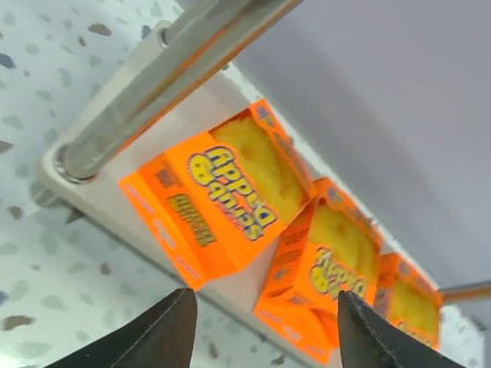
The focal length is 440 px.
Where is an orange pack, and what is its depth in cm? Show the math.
Location: (213, 211)
Edge pixels: (189, 138), (263, 250)
Apparent size = sqrt((263 - 189)^2 + (250 - 138)^2) = 134 px
Physical size ≈ 10.2 cm
Depth = focal length * physical size / apparent size = 440 * 10.2 / 134 = 33.5 cm
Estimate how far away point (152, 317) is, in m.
0.116
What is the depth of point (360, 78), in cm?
54.8
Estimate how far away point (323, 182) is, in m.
0.436
